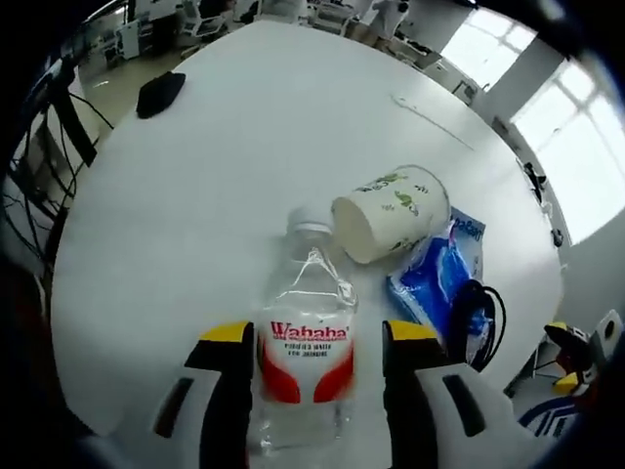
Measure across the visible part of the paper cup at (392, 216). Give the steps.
Actual size ~ 5.7 cm
Edge pixels: (374, 180), (408, 249)
Size in the image = sqrt((408 - 374)**2 + (249 - 180)**2) = 77 px
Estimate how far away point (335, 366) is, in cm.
8.3
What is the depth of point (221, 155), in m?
0.172
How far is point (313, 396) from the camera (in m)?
0.074
